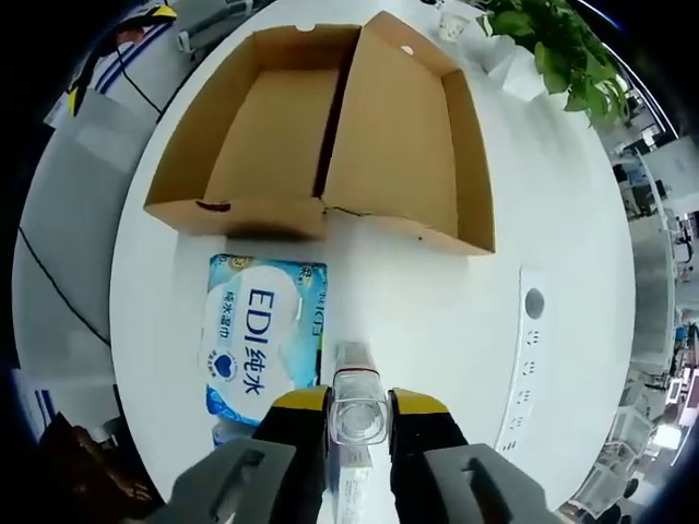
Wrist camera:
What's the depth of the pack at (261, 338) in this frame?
5.6 inches
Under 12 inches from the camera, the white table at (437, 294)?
yes
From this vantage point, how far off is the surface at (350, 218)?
8.7 inches
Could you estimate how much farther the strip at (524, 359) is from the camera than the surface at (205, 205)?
4.2 inches
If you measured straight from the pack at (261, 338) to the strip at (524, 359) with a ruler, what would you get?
11.9 inches
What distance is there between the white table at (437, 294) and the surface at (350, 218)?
4.6 inches
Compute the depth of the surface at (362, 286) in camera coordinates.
8.6 inches
